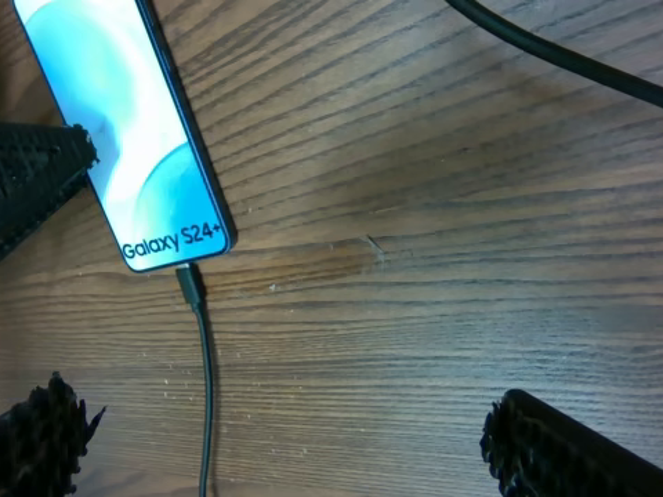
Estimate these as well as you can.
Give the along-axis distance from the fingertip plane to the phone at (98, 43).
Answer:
0.16 meters
